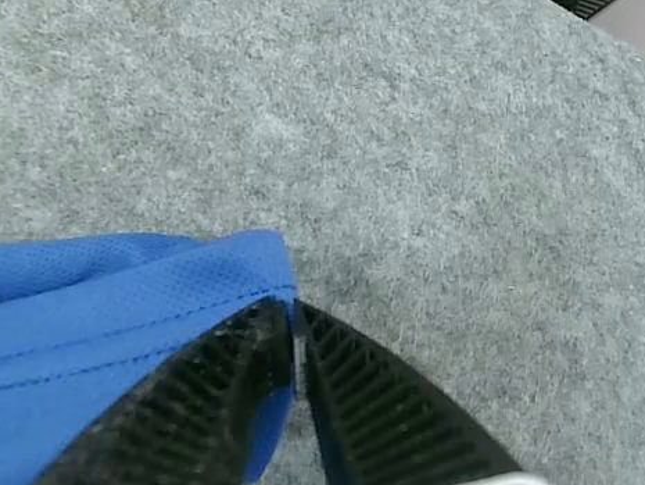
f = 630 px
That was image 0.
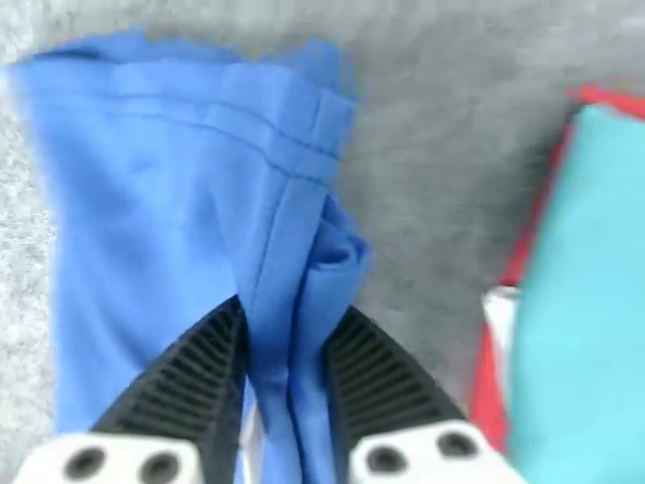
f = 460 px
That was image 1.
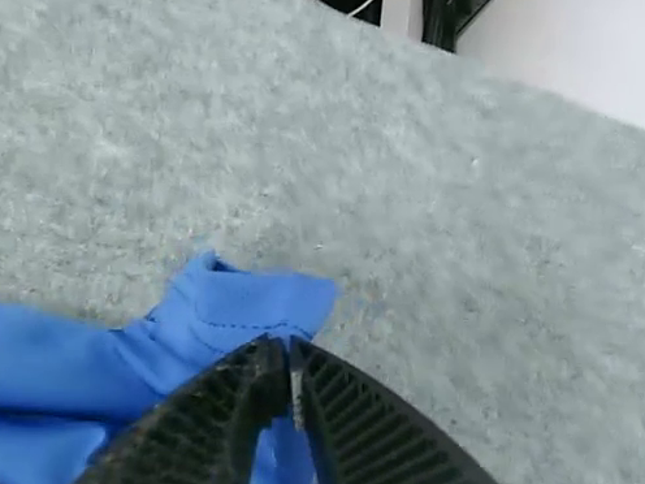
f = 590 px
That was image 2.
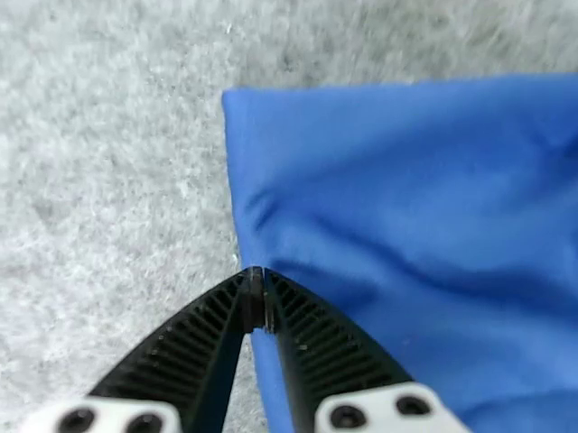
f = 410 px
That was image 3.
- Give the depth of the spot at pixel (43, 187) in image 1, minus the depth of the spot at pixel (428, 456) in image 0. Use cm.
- 11.5 centimetres
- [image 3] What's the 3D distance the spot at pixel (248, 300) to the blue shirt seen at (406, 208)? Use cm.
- 6.0 centimetres
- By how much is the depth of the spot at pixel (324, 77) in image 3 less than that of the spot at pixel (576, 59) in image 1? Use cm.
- 3.4 centimetres
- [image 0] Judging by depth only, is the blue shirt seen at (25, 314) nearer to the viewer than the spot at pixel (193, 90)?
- yep
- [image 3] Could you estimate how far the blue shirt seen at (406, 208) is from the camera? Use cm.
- 13.5 centimetres
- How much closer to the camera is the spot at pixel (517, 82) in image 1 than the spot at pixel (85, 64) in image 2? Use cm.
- 9.9 centimetres
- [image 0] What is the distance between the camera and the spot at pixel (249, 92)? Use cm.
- 21.9 centimetres
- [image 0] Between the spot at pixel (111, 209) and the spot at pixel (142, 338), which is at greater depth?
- the spot at pixel (111, 209)
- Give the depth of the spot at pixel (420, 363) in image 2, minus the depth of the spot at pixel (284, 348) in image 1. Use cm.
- 14.5 centimetres
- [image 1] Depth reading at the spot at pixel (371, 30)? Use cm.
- 16.7 centimetres
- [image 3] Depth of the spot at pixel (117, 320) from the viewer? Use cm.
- 14.7 centimetres
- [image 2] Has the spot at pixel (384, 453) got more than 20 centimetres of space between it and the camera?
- nope
